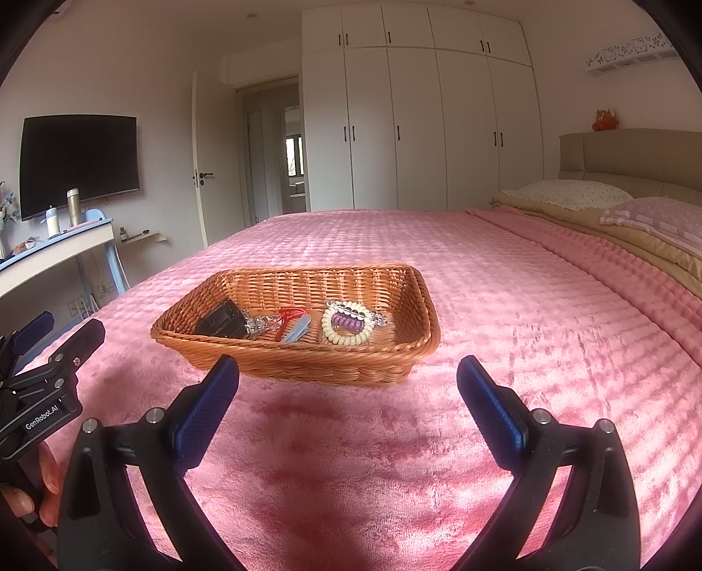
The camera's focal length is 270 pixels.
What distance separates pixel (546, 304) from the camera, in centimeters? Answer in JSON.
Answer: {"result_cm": 35.7}
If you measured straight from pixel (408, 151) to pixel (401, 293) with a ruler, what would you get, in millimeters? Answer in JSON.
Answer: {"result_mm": 1962}
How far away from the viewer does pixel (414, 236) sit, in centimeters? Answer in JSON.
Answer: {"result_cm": 80.4}
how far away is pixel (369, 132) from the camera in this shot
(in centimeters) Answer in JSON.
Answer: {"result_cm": 191.2}
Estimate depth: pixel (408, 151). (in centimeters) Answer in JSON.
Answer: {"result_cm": 194.1}
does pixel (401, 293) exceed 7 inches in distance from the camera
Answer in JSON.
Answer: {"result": true}
